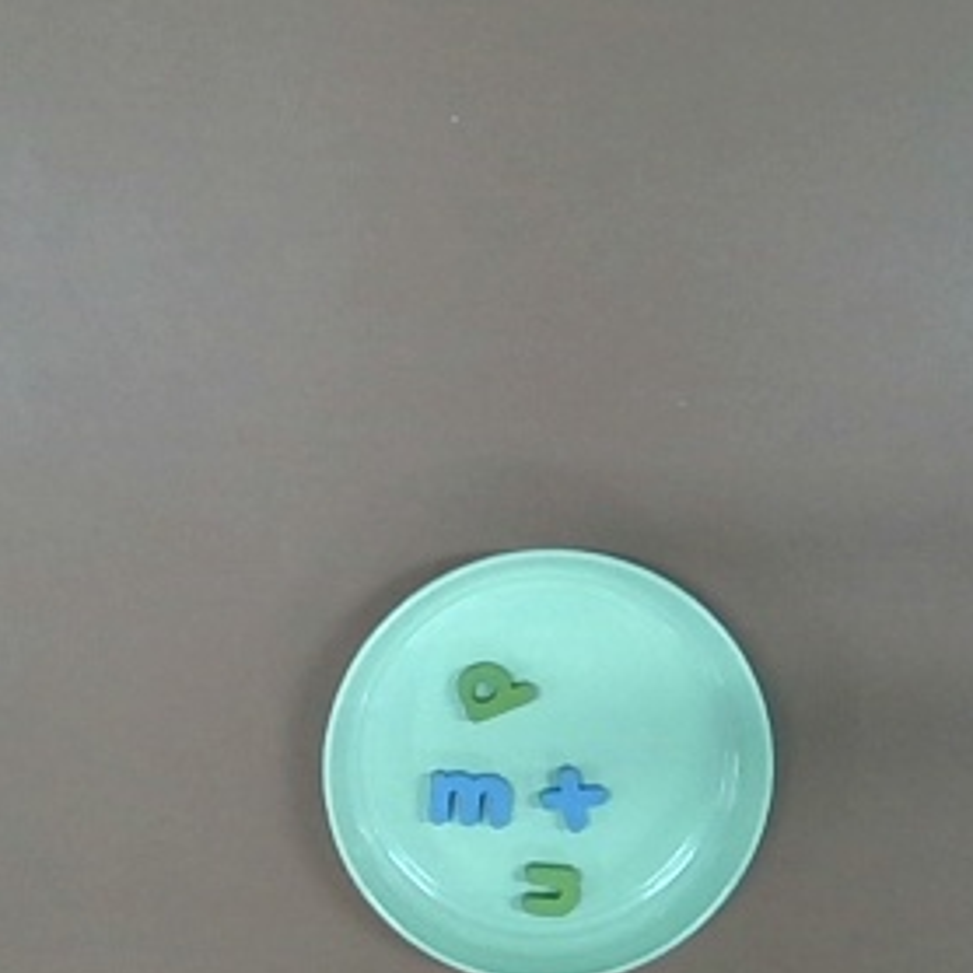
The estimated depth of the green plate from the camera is six hundred twenty-three millimetres.
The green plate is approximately two hundred millimetres in width.
